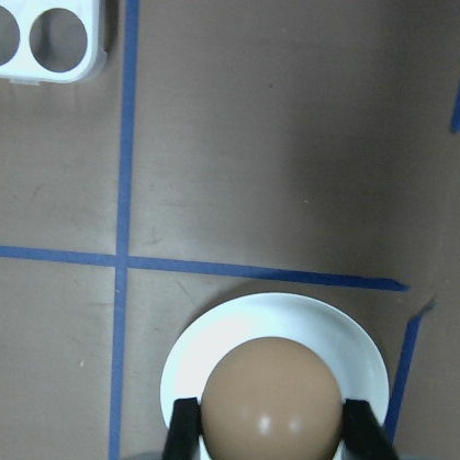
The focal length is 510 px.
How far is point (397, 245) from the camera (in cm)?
38.7
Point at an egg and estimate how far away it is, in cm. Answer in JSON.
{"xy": [272, 413], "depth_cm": 13.5}
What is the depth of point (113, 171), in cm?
38.5
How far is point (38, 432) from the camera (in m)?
0.454
